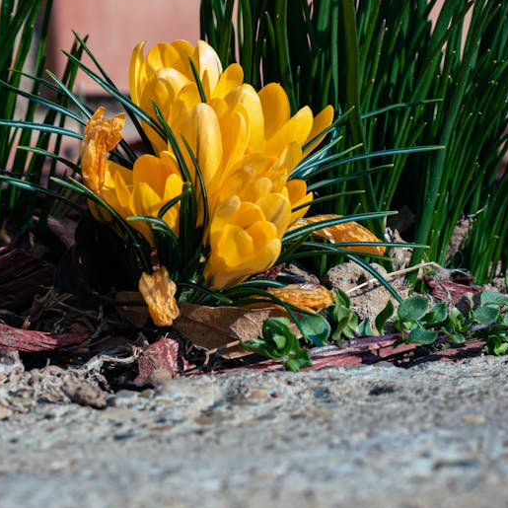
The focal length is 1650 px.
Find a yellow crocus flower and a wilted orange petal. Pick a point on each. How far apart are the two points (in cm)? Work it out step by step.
Yellow crocus flower: pixel (245, 239), depth ≈ 49.2 cm
Wilted orange petal: pixel (99, 147), depth ≈ 51.0 cm
Gap across the image ≈ 5.3 cm
Depth gap = 51.0 - 49.2 = 1.8 cm
Total distance = √(gap across the image² + depth gap²) = √(5.3² + 1.8²) = 5.6 cm
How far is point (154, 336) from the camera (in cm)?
51.6
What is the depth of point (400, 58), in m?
0.584
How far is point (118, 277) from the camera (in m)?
0.539
